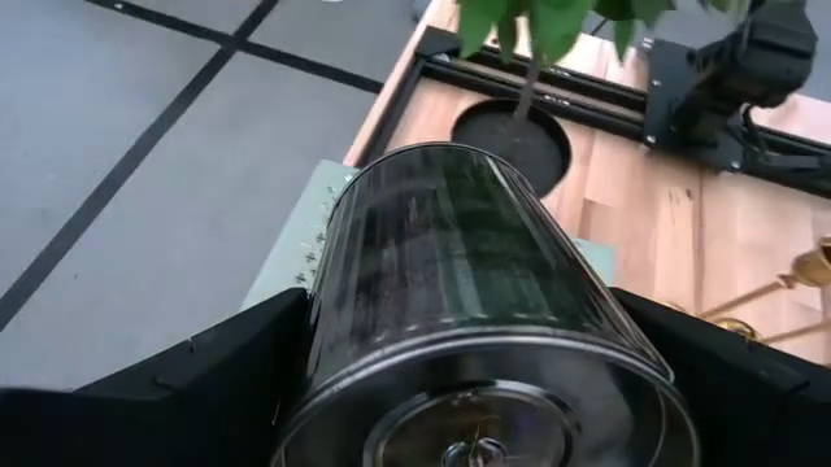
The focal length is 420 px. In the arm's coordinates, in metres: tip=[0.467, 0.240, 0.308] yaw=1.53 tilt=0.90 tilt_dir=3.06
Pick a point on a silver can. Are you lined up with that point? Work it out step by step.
Silver can: pixel (453, 299)
Spot straight below the gripper: (457, 310)
Error right in the picture ~ -0.006 m
Error up in the picture ~ -0.012 m, after correcting for the viewing angle (in raw pixels, the point is above the landing spot)
Picture right, in the arm's axes = (cos(yaw), sin(yaw)) = (cos(1.53), sin(1.53)) = (0.041, 0.999)
Picture up, in the arm's axes = (-sin(yaw), cos(yaw)) = (-0.999, 0.041)
Move = error right * picture right + error up * picture up = -0.006 * (0.041, 0.999) + (-0.012) * (-0.999, 0.041) = (0.012, -0.006) m
Target = tip + move = (0.467, 0.240) + (0.012, -0.006) = (0.479, 0.234) m
Length of the move = sqrt(0.012**2 + (-0.006)**2) = 0.013 m
Lined up (within 0.02 m)? 0.013 < 0.02, so yes
